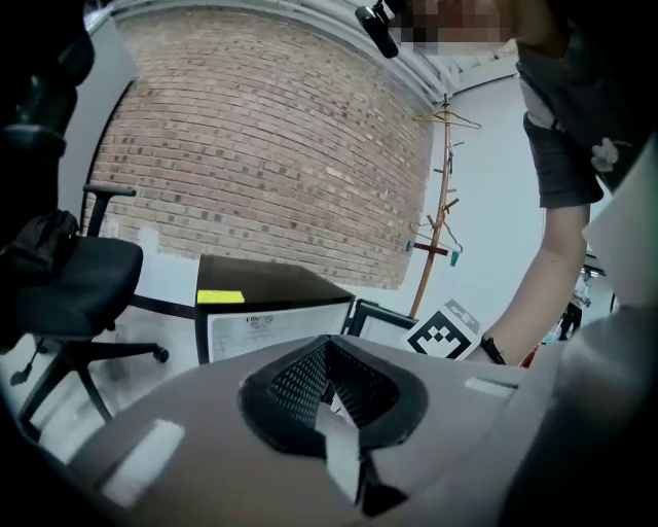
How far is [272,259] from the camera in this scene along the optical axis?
3.002 feet

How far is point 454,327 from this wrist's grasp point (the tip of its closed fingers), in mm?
133

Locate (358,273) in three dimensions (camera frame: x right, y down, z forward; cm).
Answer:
(23.8, 10.1, 120.4)

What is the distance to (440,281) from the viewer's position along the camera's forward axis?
3.776 feet

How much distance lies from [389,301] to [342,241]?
0.81 meters

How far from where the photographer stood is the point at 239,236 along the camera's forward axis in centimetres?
80.5

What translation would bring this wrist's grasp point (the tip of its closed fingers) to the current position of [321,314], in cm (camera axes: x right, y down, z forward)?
(-3.1, 13.9, 42.7)

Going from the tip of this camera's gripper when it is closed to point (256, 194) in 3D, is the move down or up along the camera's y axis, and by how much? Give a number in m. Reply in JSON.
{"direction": "up", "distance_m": 0.427}

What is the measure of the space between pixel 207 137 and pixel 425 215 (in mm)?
1815

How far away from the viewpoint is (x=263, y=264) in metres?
0.57

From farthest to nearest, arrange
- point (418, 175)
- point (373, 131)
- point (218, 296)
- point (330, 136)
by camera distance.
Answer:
point (418, 175) > point (373, 131) > point (330, 136) > point (218, 296)

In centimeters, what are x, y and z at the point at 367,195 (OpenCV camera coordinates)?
(29.3, -48.4, 108.6)

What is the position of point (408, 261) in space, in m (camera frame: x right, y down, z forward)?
(0.800, 0.015, 1.443)

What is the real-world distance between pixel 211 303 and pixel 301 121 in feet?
3.59

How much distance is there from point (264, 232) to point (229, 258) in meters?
0.40

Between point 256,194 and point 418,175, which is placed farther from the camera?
point 418,175

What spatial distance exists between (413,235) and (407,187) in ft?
1.48

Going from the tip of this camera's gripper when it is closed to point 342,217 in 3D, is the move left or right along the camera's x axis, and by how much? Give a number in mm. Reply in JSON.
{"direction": "right", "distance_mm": 95}

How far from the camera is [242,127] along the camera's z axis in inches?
25.88

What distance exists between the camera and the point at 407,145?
1144 mm

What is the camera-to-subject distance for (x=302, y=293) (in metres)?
0.38

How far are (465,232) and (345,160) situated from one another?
3.569ft

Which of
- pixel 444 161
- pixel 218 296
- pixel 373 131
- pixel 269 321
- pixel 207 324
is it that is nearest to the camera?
pixel 207 324

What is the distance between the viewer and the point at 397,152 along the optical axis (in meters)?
1.11

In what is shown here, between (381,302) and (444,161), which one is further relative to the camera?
(381,302)

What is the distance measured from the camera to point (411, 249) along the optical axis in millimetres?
1438
